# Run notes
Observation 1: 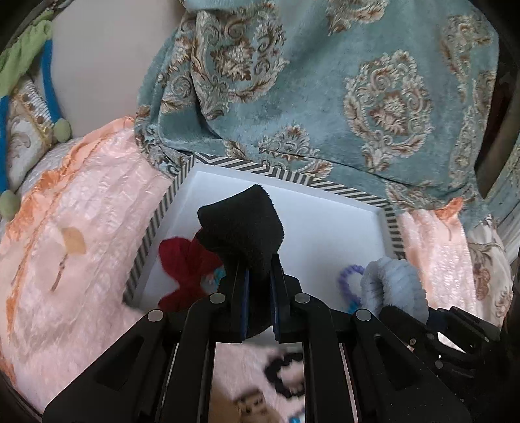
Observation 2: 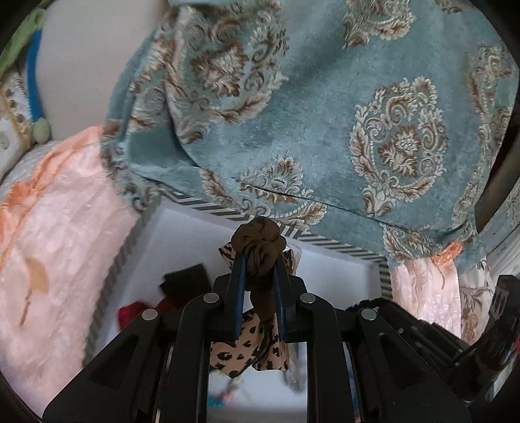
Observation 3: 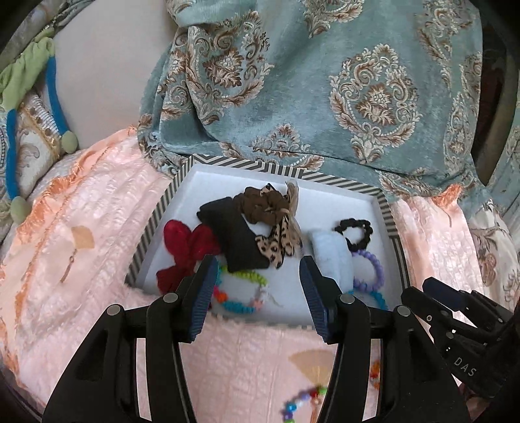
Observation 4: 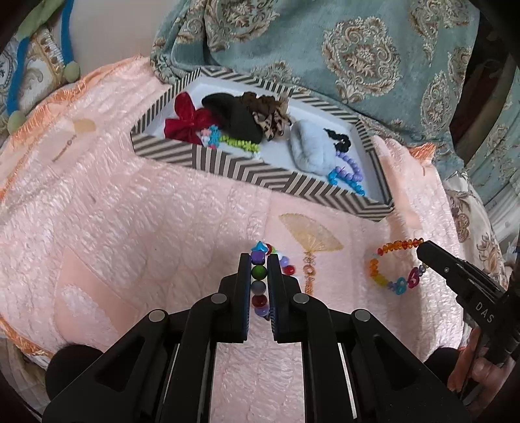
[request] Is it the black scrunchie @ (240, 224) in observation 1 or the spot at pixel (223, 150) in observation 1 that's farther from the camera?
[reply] spot at pixel (223, 150) in observation 1
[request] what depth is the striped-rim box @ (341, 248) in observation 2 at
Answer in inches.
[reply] 9.8
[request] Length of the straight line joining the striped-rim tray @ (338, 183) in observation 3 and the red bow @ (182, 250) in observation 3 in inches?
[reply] 10.0
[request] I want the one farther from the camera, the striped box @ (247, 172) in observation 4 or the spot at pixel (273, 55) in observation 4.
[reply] spot at pixel (273, 55) in observation 4
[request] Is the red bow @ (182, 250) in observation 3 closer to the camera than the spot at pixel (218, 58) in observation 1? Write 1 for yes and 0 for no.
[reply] 1
